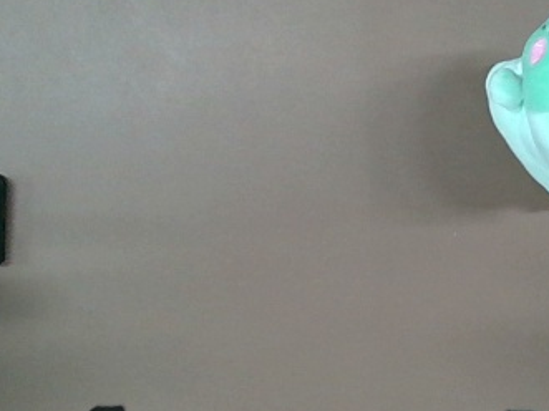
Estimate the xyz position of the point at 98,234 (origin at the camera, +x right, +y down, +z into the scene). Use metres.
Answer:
(-0.159, 0.026, 0.617)

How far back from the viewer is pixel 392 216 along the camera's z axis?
0.554m

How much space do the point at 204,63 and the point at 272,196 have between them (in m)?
0.131

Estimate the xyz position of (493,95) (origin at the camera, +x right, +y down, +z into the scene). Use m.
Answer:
(0.162, -0.082, 0.457)

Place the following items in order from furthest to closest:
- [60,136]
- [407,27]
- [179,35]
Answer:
1. [60,136]
2. [179,35]
3. [407,27]

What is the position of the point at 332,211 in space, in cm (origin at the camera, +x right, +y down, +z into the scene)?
(5.2, 0.5, 56.5)

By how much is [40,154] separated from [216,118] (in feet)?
0.555

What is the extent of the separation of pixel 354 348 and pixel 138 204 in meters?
0.235

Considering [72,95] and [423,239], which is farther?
[72,95]

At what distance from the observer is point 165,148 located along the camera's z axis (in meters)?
0.592

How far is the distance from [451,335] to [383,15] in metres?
0.285

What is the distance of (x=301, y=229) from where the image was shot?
0.573m

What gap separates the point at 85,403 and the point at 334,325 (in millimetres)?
253

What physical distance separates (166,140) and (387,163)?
198 mm

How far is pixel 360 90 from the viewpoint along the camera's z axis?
0.547 metres

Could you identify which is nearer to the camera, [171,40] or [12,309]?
[171,40]

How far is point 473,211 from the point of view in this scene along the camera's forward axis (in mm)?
538

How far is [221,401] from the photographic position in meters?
0.611

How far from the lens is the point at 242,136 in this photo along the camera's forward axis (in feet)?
1.885

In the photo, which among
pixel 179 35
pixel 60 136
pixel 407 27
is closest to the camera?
pixel 407 27

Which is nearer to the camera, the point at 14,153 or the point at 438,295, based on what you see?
the point at 438,295

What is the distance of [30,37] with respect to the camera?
0.606 metres

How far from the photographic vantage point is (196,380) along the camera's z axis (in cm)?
61.4
